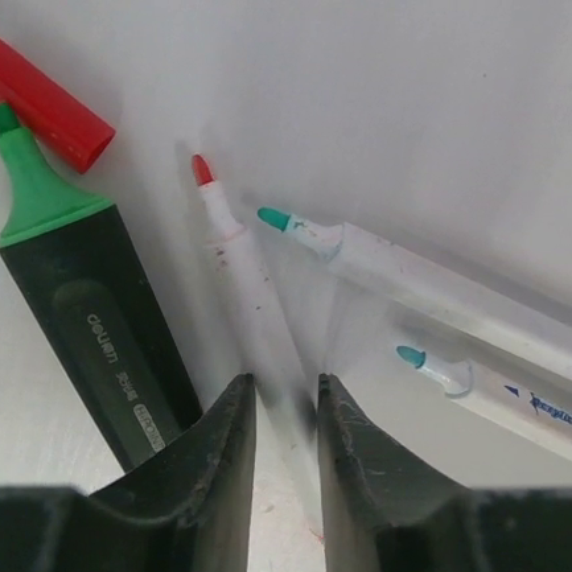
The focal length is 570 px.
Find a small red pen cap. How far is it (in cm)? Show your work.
Pixel: (3, 75)
Endpoints: (21, 120), (52, 81)
Size in pixels = √((52 - 21)² + (120 - 81)²) = 50 px
True size ≈ 1.1 cm
Depth = focal length · true size / size in pixels = 570 · 1.1 / 50 = 12.5 cm
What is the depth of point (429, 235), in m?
0.145
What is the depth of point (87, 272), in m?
0.123
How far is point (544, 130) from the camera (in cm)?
14.1
